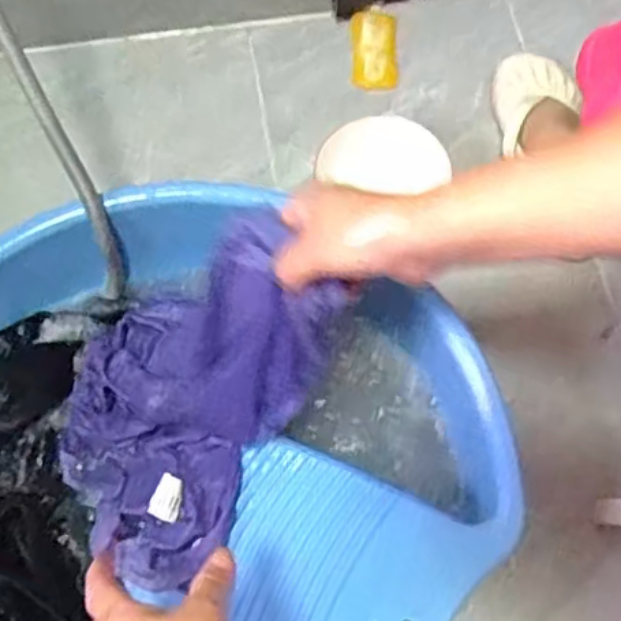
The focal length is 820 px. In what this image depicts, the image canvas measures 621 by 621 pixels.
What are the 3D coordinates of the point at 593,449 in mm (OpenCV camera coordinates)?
(273, 134, 800)

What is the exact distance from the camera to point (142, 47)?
0.919 meters

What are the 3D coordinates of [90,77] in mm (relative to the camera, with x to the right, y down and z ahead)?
(-252, -267, 933)

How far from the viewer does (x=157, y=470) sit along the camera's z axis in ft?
2.165

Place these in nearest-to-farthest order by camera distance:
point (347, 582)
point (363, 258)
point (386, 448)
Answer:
point (363, 258) → point (347, 582) → point (386, 448)

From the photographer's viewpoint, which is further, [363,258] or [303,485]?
[303,485]

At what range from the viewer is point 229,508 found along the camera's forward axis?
2.052ft

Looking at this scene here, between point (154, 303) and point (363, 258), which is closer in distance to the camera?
point (363, 258)

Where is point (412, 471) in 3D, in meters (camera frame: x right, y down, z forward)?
(0.081, 0.127, 0.659)

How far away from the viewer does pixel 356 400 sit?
68.6cm

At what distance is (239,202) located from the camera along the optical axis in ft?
2.163

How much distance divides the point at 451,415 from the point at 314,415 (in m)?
0.111

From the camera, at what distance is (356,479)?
59.5 cm

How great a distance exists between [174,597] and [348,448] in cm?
17.4

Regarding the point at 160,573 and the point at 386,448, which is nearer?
the point at 160,573

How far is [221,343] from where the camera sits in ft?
1.821

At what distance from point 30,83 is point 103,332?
0.216 m

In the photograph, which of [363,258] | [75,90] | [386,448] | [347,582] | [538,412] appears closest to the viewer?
[363,258]

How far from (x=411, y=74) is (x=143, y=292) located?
1.338 feet

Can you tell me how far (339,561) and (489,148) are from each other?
0.476m

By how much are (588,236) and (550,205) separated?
2.2 centimetres

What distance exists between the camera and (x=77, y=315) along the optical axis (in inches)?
28.49

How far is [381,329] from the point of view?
69.9cm
